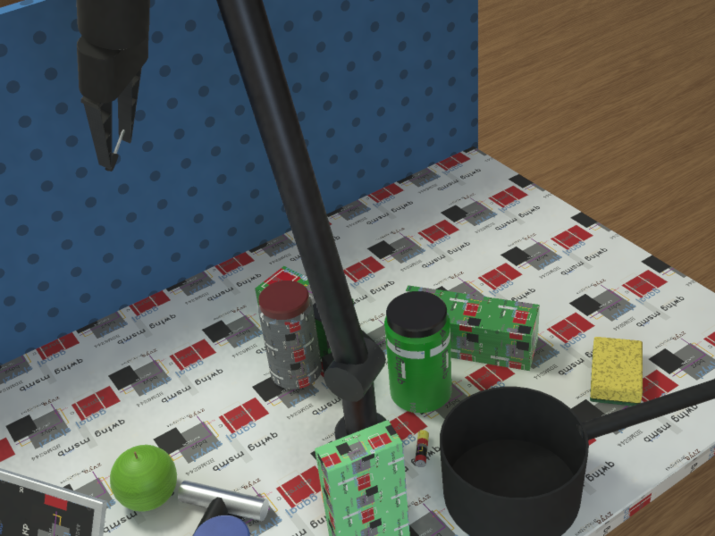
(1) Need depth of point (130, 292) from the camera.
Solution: 1.48 m from the camera.
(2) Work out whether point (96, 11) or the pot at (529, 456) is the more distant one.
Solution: The farther one is the pot at (529, 456).
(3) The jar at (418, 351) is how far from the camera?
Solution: I'd say 1.19 m.
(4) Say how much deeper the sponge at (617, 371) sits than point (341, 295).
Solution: Roughly 0.20 m.
